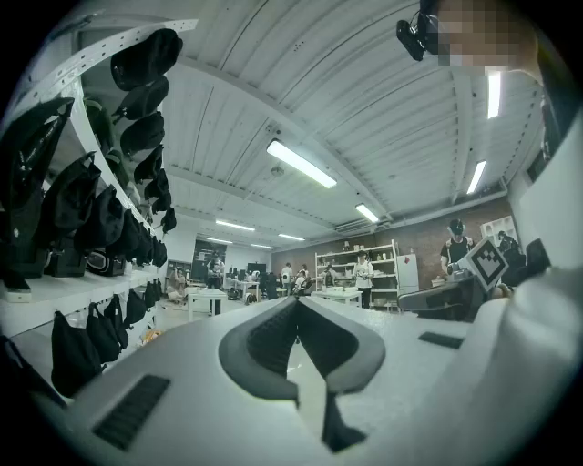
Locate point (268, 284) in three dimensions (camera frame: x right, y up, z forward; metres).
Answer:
(-0.428, -0.940, 2.286)

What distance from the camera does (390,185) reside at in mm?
2465

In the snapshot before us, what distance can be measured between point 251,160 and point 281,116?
1046mm

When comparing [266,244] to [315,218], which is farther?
[266,244]

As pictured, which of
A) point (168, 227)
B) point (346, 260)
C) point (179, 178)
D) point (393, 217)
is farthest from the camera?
point (346, 260)

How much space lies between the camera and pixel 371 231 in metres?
4.15

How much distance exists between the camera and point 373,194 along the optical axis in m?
2.62

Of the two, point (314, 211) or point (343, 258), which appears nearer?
point (314, 211)

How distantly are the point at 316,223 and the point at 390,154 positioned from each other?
111.43 inches

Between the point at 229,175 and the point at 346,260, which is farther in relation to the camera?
the point at 346,260

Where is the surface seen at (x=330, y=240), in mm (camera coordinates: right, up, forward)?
(1476, -396, 5303)

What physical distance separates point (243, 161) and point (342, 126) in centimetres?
159.3

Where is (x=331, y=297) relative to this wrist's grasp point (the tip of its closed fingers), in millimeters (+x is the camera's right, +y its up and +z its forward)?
(685, -1154, 2189)

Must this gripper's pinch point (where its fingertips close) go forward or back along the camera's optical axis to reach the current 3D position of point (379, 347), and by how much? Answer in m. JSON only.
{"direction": "back", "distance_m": 0.067}

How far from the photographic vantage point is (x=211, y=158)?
1948 mm

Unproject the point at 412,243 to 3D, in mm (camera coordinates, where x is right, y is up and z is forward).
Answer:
(3506, -376, 3285)

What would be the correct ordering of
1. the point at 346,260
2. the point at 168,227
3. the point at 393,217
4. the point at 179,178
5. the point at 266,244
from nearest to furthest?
the point at 168,227 < the point at 179,178 < the point at 393,217 < the point at 346,260 < the point at 266,244

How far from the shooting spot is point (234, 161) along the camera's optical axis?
2.06 metres

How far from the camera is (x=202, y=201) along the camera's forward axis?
328.4 centimetres

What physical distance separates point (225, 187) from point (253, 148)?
115.4 centimetres

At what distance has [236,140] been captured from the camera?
166.0 cm

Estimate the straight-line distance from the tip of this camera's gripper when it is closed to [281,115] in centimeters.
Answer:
163.8

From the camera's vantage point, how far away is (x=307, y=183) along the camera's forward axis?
2.63m

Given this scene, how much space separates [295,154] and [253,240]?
14.511 ft

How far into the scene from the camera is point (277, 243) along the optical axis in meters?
5.75

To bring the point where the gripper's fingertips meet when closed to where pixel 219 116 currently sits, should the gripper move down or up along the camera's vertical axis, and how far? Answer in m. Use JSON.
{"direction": "up", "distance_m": 1.457}

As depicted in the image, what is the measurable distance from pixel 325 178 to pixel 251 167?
1279mm
